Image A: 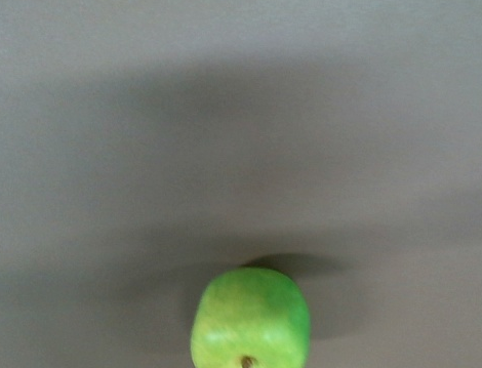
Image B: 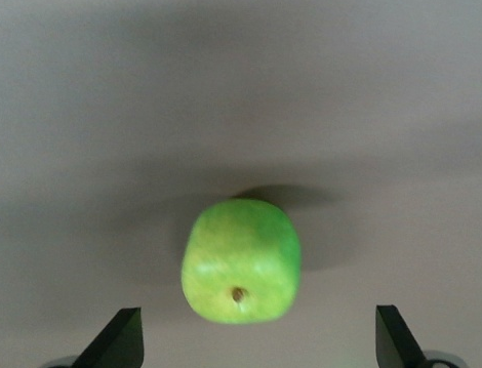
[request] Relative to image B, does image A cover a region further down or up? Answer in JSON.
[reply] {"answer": "up"}
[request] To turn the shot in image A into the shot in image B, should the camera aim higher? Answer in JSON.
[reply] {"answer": "no"}
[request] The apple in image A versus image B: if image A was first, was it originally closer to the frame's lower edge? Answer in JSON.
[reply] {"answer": "yes"}
